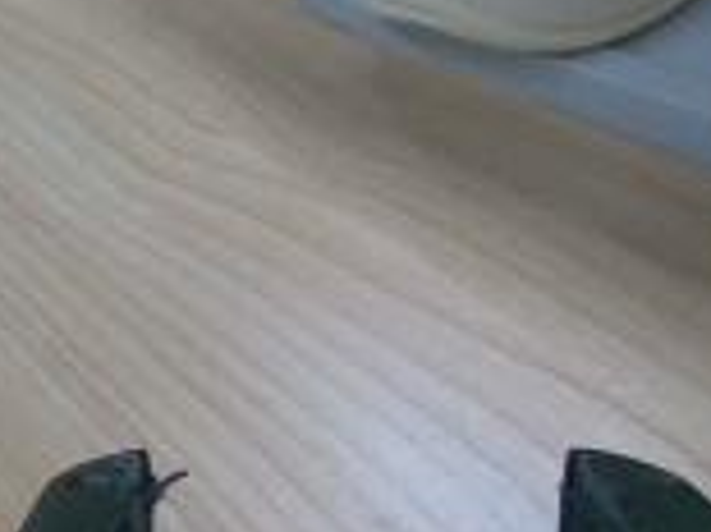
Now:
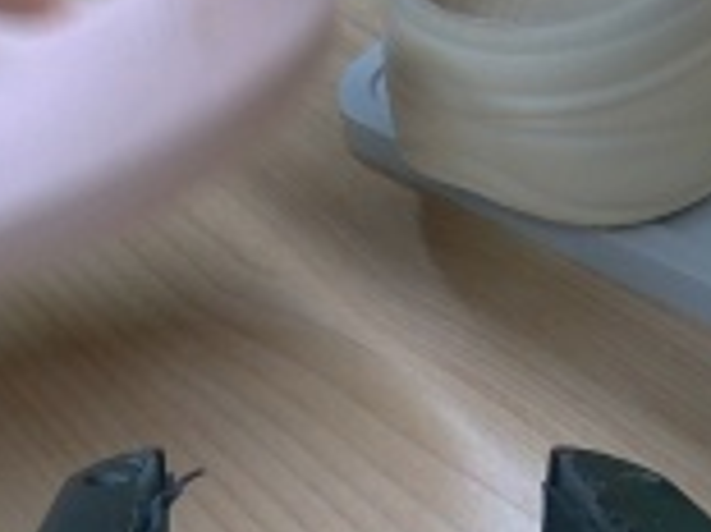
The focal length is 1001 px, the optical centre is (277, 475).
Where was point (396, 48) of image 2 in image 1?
out of view
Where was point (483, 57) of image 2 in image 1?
out of view
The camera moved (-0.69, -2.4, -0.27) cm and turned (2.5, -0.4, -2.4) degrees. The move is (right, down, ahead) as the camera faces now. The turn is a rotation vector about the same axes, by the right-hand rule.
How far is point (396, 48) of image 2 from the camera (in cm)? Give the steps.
In image 1: out of view, so can't triangulate
Estimated depth ≈ 21.3 cm
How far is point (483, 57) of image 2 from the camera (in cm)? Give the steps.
In image 1: out of view, so can't triangulate
Estimated depth ≈ 19.6 cm
